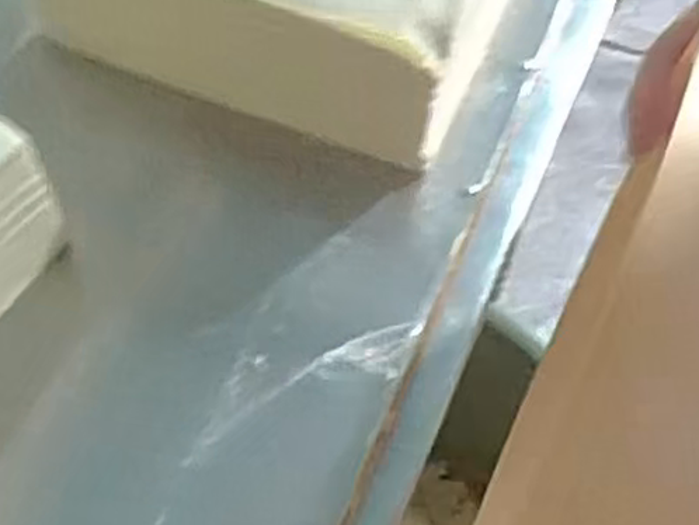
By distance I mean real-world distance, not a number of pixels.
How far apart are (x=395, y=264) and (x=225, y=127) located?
0.485 feet

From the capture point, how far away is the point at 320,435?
46.5 centimetres

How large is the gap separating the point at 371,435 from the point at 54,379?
164mm

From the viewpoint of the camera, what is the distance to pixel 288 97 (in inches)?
22.20

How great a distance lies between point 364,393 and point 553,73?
0.274 meters

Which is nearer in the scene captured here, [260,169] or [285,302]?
[285,302]

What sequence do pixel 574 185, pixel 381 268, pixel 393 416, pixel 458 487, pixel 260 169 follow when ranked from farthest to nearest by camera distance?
pixel 574 185
pixel 458 487
pixel 260 169
pixel 381 268
pixel 393 416

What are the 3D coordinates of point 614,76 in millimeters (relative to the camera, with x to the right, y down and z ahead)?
(518, -363, 1849)

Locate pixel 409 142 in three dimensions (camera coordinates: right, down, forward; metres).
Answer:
(0.035, -0.069, 0.552)

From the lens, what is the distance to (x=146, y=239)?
0.531 metres

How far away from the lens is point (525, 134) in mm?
605

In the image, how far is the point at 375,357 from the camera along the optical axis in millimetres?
496

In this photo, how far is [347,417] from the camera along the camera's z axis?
472 millimetres

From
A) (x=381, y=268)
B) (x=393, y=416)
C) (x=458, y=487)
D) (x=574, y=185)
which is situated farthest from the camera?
(x=574, y=185)

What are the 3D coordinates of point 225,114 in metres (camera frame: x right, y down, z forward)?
(-0.076, -0.091, 0.591)

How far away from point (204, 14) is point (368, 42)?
97 millimetres

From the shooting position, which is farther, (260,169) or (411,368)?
(260,169)

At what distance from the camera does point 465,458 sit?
0.819 m

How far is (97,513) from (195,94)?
26.6 cm

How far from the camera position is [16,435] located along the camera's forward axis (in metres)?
0.472

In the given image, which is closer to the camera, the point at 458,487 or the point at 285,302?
the point at 285,302

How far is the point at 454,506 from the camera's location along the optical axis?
2.617ft

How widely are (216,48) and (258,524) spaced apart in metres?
0.270
